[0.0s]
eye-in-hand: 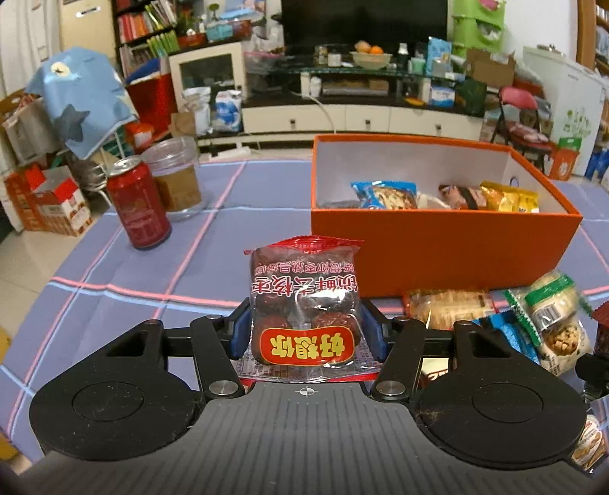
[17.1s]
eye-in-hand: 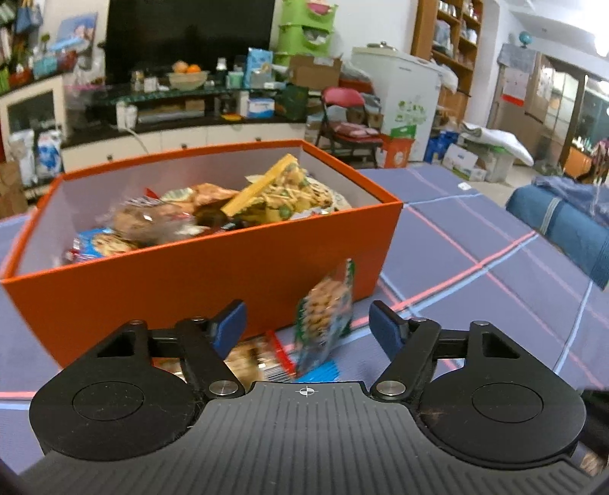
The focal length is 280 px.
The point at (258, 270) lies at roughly 0.172 m from the camera.
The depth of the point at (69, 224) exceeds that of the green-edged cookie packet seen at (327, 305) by 0.038 m.
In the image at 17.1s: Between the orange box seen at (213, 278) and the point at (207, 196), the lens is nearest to the orange box seen at (213, 278).
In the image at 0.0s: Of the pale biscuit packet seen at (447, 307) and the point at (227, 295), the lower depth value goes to the pale biscuit packet seen at (447, 307).
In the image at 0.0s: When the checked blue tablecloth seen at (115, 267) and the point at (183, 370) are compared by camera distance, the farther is the checked blue tablecloth seen at (115, 267).
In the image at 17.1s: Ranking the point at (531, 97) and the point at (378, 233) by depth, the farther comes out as the point at (531, 97).
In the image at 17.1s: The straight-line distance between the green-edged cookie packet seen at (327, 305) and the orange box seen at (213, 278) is 0.072 m.
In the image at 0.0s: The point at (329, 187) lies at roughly 0.376 m from the camera.
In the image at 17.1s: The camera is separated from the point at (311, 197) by 0.204 m.
